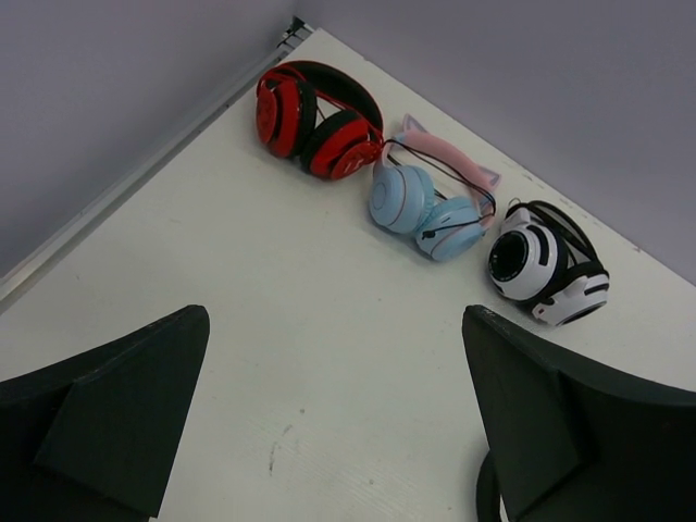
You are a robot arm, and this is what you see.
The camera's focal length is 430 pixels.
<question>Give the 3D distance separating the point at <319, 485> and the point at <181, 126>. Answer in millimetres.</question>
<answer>424 millimetres</answer>
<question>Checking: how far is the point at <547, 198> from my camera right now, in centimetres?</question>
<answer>68.5 centimetres</answer>
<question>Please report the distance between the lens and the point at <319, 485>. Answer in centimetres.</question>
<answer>37.8 centimetres</answer>
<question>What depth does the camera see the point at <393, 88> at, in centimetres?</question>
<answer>66.6 centimetres</answer>
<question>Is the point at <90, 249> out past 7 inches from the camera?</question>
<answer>Yes</answer>
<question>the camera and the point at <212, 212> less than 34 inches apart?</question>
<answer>Yes</answer>
